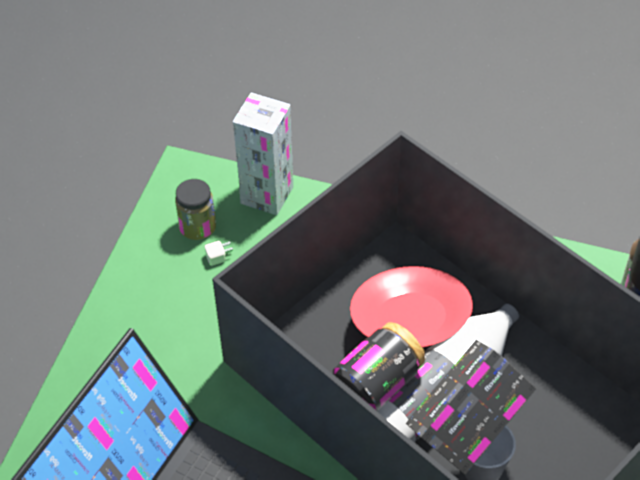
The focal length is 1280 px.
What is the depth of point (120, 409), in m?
1.804
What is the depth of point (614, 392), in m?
1.959
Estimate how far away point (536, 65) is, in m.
3.251
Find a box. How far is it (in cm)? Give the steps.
Location: (264, 153)
Edge pixels: (236, 155), (291, 152)
Size in pixels = √((291 − 236)² + (155 − 152)²) = 55 px
Actual size ≈ 9.5 cm
Distance = focal length × actual size ÷ size in pixels = 1280 × 9.5 ÷ 55 = 221.1 cm
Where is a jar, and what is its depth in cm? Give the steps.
Location: (195, 209)
Edge pixels: (190, 179), (199, 238)
Size in pixels = √((199 − 190)² + (238 − 179)²) = 60 px
Actual size ≈ 10.1 cm
Distance = focal length × actual size ÷ size in pixels = 1280 × 10.1 ÷ 60 = 215.5 cm
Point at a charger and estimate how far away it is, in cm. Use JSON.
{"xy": [216, 252], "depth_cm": 210.2}
